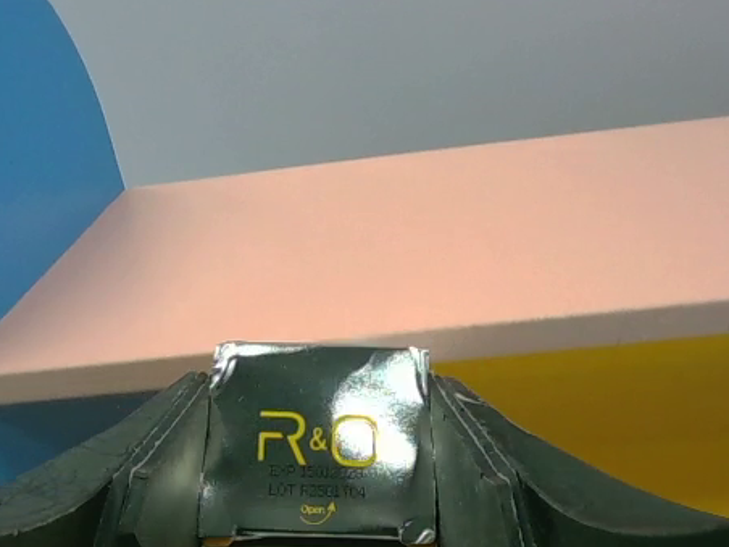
| range to the spot at pixel (195,244) | 28.0 centimetres |
| further back: the spot at pixel (454,4) or the spot at pixel (15,120) | the spot at pixel (454,4) |
| the spot at pixel (662,260) observed depth | 22.4 centimetres |
| viewer distance to the spot at pixel (500,84) | 51.2 centimetres |
| the spot at pixel (662,260) ↔ the spot at pixel (500,84) distance | 32.2 centimetres |
| farther target (the spot at pixel (721,226), the spot at pixel (458,199)) | the spot at pixel (458,199) |
| point-to-point distance the spot at pixel (454,4)–the spot at pixel (721,226) | 32.3 centimetres |
